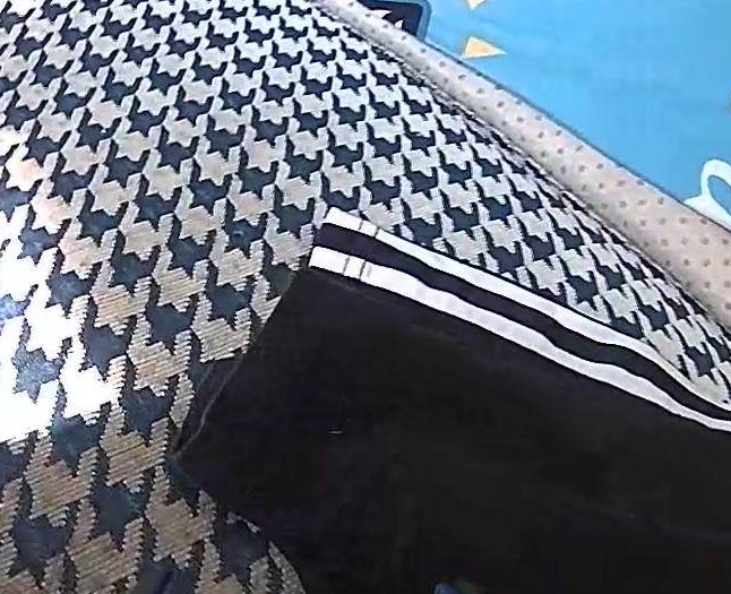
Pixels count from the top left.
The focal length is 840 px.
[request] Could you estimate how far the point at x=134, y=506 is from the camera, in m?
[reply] 0.200m
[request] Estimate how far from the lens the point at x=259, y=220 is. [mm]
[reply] 296mm
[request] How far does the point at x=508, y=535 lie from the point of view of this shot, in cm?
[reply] 20.5cm
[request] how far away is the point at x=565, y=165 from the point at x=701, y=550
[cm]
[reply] 21.5cm
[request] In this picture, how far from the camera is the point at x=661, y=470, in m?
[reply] 0.242m
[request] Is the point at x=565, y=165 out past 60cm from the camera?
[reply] no
